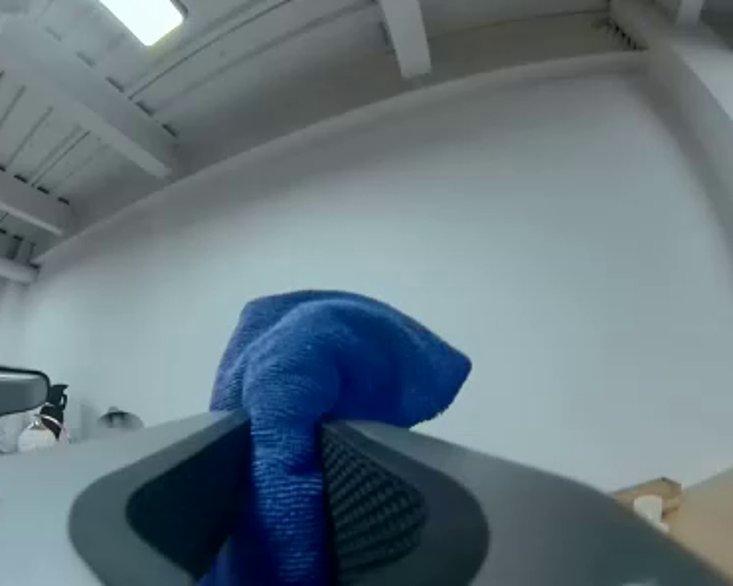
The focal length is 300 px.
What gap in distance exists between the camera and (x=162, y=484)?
0.05 meters

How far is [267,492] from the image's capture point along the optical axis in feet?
0.28

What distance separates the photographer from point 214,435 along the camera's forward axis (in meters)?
0.08

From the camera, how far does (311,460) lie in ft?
0.32

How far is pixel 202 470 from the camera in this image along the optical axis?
69 mm

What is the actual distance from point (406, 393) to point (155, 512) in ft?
0.33

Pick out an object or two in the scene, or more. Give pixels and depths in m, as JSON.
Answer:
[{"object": "cloth", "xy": [303, 415], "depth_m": 0.099}]

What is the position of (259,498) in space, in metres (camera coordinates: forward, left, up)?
(0.086, 0.032, -0.070)

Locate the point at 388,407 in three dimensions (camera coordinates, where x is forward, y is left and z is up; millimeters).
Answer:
(123, -10, -47)

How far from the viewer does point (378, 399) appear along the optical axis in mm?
120

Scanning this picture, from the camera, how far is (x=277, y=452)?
9.2cm

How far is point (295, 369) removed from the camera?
0.331 ft
